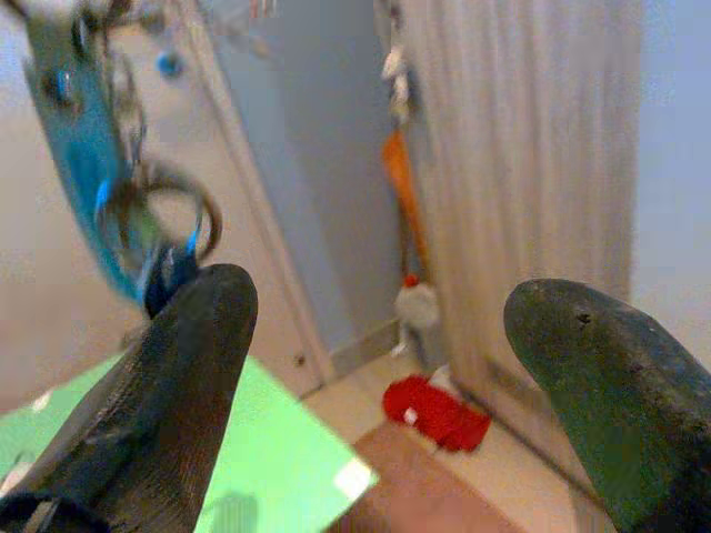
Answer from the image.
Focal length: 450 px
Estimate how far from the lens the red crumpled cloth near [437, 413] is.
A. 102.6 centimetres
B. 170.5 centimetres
A. 102.6 centimetres
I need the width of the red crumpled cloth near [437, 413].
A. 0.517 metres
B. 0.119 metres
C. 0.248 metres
B. 0.119 metres
